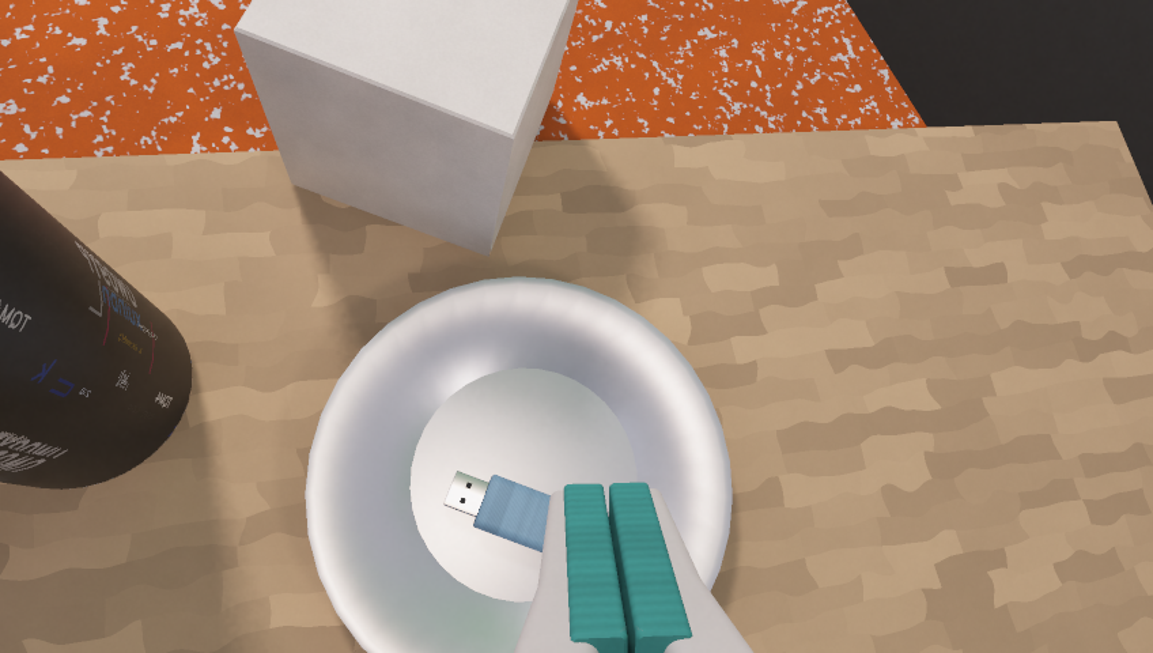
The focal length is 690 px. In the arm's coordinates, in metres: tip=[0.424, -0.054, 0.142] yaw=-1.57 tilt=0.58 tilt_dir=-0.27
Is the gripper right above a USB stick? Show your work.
USB stick: pixel (502, 508)
Where the gripper would land: (531, 544)
Gap right in the picture ≈ -0.010 m
Gap up in the picture ≈ 0.012 m
Picture right, in the arm's axes = (cos(yaw), sin(yaw)) = (cos(-1.57), sin(-1.57)) = (0.001, -1.000)
Picture up, in the arm's axes = (-sin(yaw), cos(yaw)) = (1.000, 0.001)
Move = gap right × picture right + gap up × picture up = -0.010 × (0.001, -1.000) + 0.012 × (1.000, 0.001) = (0.012, 0.010) m
New position = tip + move = (0.424, -0.054) + (0.012, 0.010) = (0.436, -0.044) m
Distance to move = √(0.012² + 0.010²) = 0.016 m
Lined up (within 0.02 m)? 0.016 < 0.02, so yes
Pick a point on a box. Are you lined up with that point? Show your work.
Box: pixel (408, 102)
Where the gripper would land: (531, 544)
Gap right in the picture ≈ -0.044 m
Gap up in the picture ≈ 0.118 m
Picture right, in the arm's axes = (cos(yaw), sin(yaw)) = (cos(-1.57), sin(-1.57)) = (0.001, -1.000)
Picture up, in the arm's axes = (-sin(yaw), cos(yaw)) = (1.000, 0.001)
Move = gap right × picture right + gap up × picture up = -0.044 × (0.001, -1.000) + 0.118 × (1.000, 0.001) = (0.118, 0.044) m
New position = tip + move = (0.424, -0.054) + (0.118, 0.044) = (0.542, -0.010) m
Distance to move = √(0.118² + 0.044²) = 0.126 m
Lined up (within 0.02 m)? 0.126 ≥ 0.02, so no
